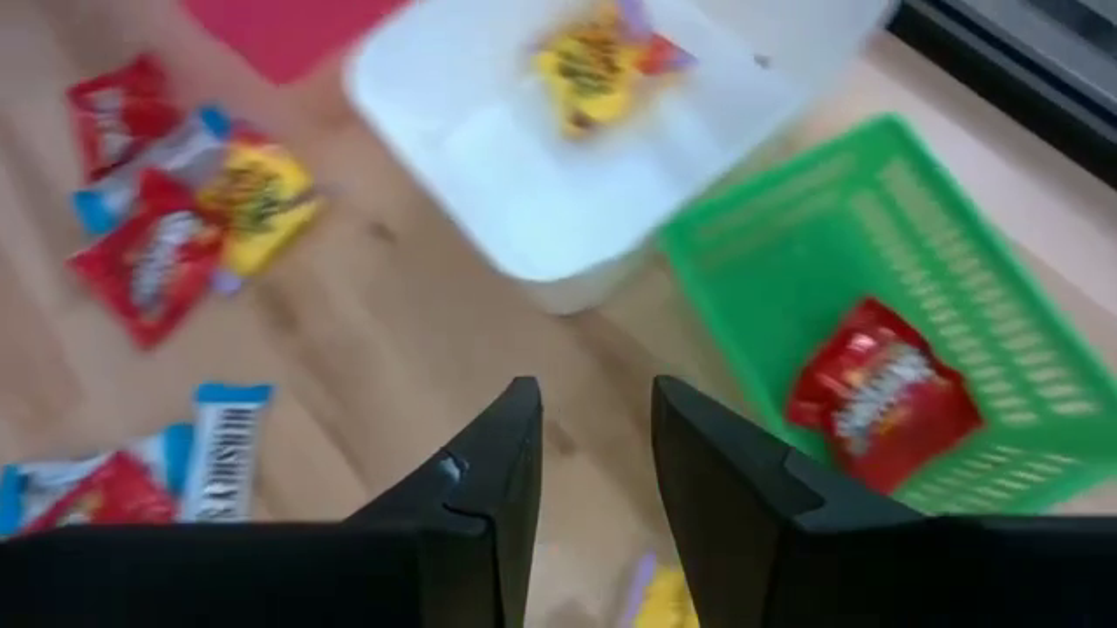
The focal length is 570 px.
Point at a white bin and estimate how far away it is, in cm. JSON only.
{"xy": [555, 201], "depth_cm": 29.1}
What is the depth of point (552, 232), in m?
0.286
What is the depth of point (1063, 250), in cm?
26.1
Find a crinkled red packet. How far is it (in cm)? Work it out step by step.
Pixel: (878, 393)
Edge pixels: (823, 348), (940, 453)
Size in the image = sqrt((940 - 823)^2 + (453 - 348)^2) = 157 px
Real size: about 6.3 cm
Distance = focal length * real size / size in the image = 570 * 6.3 / 157 = 22.9 cm
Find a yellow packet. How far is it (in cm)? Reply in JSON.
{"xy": [262, 192], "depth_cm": 29.6}
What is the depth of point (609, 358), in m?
0.271
